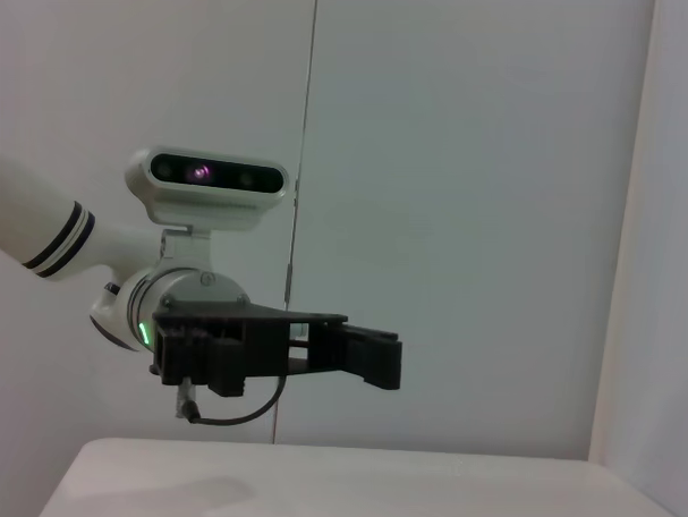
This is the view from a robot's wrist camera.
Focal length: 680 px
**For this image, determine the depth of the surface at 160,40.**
0.670 metres

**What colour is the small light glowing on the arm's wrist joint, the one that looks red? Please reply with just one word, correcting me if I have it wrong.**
Green

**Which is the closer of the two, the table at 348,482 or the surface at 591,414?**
the table at 348,482

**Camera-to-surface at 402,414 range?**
0.764 metres

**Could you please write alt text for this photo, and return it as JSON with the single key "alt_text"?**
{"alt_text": "A robot arm with a gripper and a mounted camera reaches over an empty surface in front of a plain wall."}

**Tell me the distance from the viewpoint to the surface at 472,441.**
0.781 metres

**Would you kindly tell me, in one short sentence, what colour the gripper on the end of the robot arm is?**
The gripper is black.

